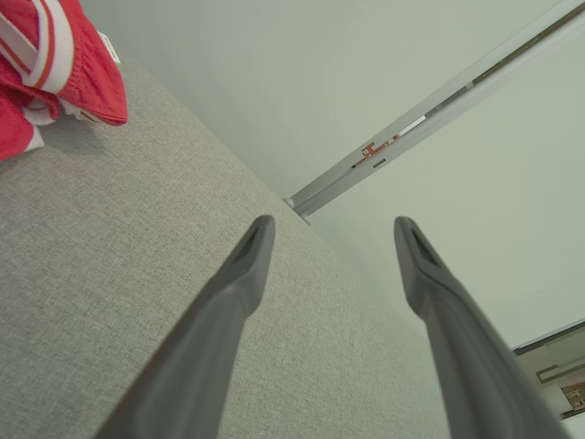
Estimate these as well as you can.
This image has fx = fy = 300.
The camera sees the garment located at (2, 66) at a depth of 7 in.
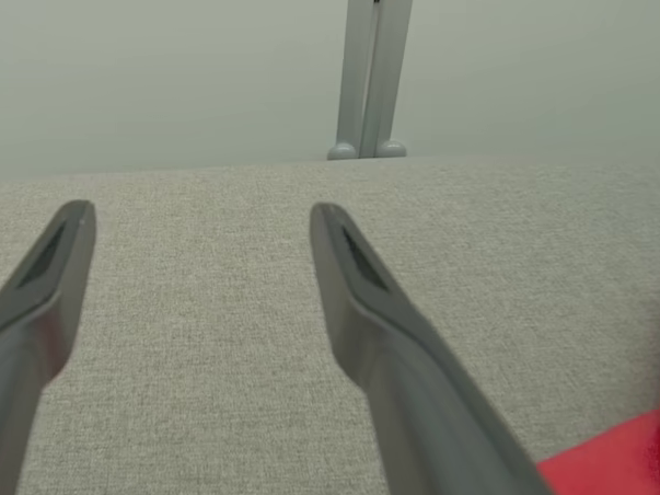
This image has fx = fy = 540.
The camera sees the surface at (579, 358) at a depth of 11 in.
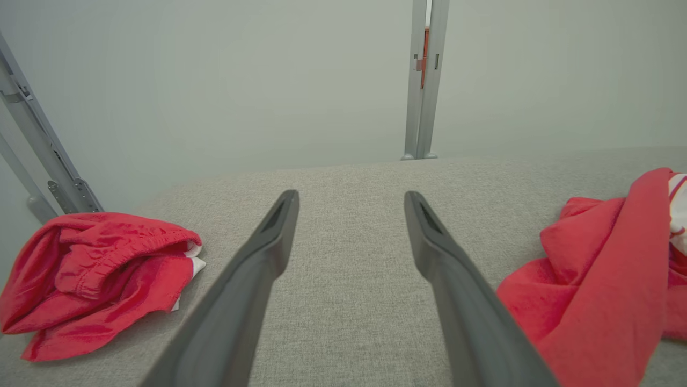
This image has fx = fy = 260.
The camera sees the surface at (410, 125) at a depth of 28 in.
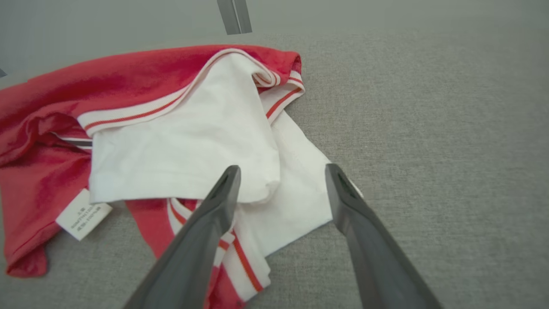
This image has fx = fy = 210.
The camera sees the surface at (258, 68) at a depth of 6 in.
